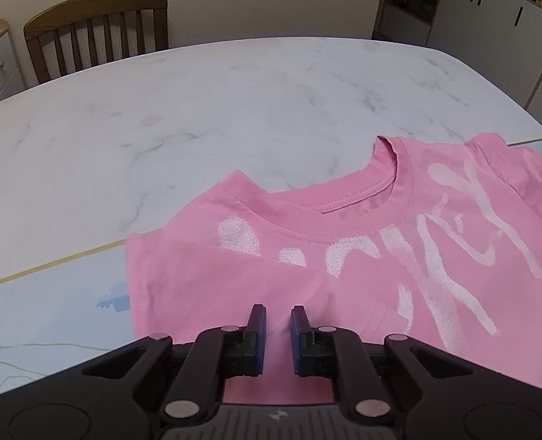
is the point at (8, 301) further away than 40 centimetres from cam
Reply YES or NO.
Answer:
NO
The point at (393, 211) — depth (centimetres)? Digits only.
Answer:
22.2
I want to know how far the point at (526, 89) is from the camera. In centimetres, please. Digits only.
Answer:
141.1
